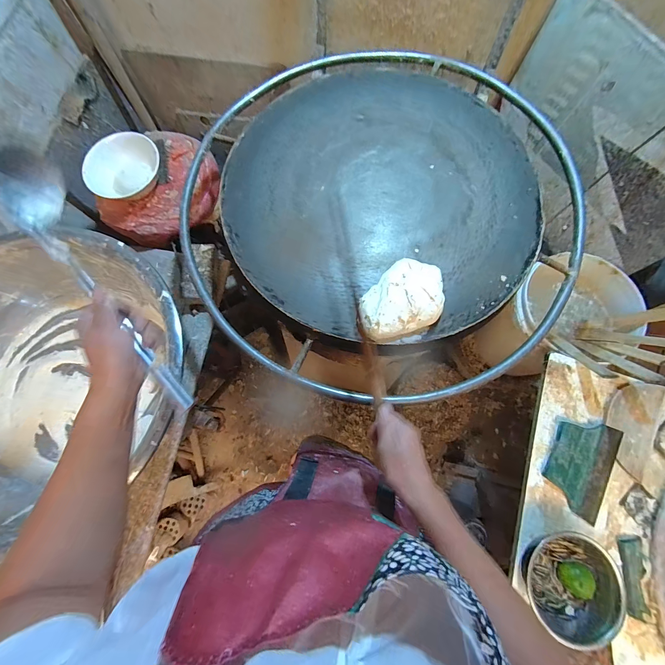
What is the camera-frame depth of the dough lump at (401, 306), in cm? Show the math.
Edges: (359, 301), (445, 301)
Physical span parallel to the image plane ≈ 14.9 cm
Apparent span = 445 − 359 = 86 px
Focal length ≈ 310 px
Distance = focal length × physical span ÷ apparent span = 310 × 14.9 ÷ 86 = 53.7 cm
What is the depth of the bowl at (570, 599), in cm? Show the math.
Edges: (576, 532), (576, 650)
Physical span parallel to the image plane ≈ 21.3 cm
Apparent span = 650 − 532 = 118 px
Distance = focal length × physical span ÷ apparent span = 310 × 21.3 ÷ 118 = 56.0 cm
